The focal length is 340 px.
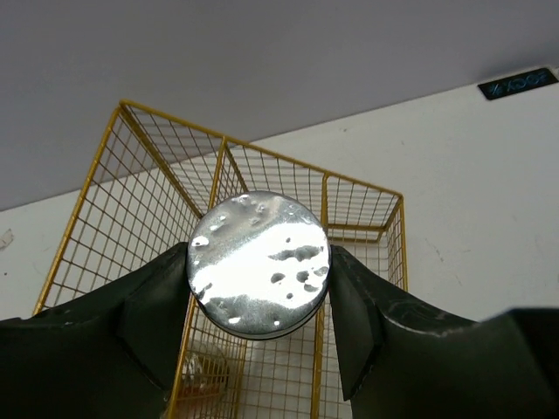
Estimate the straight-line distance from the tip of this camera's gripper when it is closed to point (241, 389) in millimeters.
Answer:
270

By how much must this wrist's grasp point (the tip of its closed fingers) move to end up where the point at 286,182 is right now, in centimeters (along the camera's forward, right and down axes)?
(31.7, 2.5, -5.7)

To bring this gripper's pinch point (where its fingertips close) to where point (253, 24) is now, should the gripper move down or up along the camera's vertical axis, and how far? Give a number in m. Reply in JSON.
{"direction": "up", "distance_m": 0.209}

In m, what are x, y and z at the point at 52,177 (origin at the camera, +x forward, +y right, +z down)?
(0.472, -0.305, -0.049)

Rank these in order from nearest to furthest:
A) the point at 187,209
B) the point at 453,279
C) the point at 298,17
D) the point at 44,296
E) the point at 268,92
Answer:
the point at 44,296 < the point at 298,17 < the point at 453,279 < the point at 268,92 < the point at 187,209

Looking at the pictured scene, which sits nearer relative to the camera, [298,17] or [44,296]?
[44,296]

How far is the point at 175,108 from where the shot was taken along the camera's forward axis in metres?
0.42

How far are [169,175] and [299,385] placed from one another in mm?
254

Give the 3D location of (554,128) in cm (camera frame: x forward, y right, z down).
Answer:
(45.5, 37.8, -11.3)

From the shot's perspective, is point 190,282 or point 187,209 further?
point 187,209

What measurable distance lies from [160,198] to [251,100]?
0.18 m

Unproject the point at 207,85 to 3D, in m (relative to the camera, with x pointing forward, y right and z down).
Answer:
(0.398, -0.076, -0.149)

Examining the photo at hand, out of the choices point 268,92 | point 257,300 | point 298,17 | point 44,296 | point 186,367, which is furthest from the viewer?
point 268,92

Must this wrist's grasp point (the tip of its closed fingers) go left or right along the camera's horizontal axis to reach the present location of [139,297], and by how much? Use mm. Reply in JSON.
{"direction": "left", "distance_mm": 29}

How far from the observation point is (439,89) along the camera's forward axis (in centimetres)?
49.8

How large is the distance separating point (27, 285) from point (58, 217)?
9.9 centimetres

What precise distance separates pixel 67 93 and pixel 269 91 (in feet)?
0.74

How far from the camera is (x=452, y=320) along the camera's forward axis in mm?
68

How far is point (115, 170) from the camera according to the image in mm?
492

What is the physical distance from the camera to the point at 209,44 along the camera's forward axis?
1.165 feet

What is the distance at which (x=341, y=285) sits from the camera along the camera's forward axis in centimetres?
11.4

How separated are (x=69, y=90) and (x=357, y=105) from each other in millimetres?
361

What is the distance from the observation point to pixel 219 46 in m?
0.36

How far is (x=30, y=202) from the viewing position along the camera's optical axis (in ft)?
1.66

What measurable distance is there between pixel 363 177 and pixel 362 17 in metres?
0.19

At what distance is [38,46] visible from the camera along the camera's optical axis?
1.039 ft
